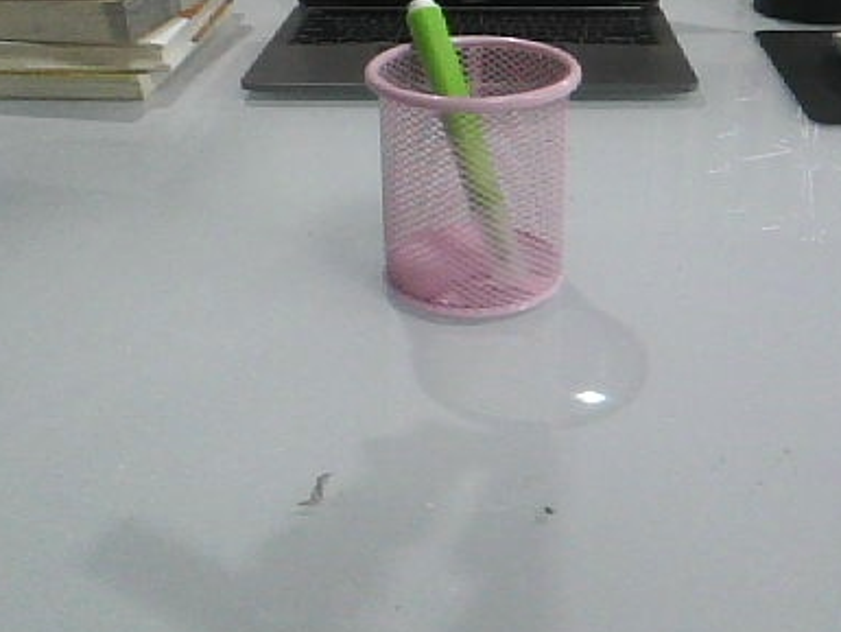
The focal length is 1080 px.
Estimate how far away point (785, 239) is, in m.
0.521
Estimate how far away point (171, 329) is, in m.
0.453
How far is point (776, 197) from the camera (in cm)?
57.1
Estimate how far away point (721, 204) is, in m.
0.563
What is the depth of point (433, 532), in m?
0.342
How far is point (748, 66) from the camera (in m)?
0.777
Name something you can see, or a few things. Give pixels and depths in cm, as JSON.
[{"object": "green highlighter pen", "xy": [440, 49], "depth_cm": 46.8}, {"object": "middle white book", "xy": [162, 47], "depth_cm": 71.7}, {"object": "black mouse pad", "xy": [828, 77], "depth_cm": 73.8}, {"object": "pink mesh pen holder", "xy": [475, 130], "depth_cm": 41.9}]
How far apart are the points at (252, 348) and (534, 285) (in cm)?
12.0
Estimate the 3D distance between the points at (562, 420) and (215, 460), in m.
0.124
